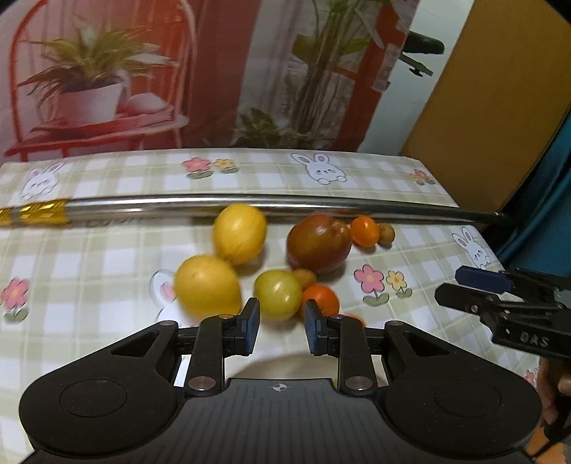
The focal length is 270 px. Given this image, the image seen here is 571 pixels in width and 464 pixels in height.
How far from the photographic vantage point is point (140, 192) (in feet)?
1.012

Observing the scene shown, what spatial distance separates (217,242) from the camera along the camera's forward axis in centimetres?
24.6

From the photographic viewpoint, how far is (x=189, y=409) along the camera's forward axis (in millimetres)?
49

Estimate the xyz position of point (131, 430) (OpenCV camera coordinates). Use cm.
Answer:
(-3.1, 3.9, 3.9)

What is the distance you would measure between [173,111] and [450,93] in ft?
2.066

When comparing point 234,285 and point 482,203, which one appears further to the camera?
point 482,203

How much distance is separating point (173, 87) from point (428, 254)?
56.9 centimetres

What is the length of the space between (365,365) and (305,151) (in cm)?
45.3

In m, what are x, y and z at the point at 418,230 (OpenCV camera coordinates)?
(0.223, -0.018, 0.393)

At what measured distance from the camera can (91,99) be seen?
381 millimetres

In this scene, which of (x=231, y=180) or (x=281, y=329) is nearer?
(x=281, y=329)

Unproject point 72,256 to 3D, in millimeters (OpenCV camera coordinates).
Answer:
(-228, 16, 227)

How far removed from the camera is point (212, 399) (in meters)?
0.054

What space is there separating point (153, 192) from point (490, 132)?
2.242ft

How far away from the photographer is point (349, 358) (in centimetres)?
7.4

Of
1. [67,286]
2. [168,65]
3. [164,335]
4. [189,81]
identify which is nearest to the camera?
[164,335]

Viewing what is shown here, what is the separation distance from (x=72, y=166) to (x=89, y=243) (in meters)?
0.180

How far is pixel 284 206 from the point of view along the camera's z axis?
0.317m

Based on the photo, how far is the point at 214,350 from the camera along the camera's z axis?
0.079 m

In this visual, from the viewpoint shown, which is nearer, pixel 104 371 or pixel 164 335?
pixel 104 371

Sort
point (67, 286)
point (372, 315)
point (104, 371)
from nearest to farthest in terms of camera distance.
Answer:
point (104, 371) < point (67, 286) < point (372, 315)

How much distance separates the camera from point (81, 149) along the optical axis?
0.451m

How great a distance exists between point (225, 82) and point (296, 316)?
0.495 metres
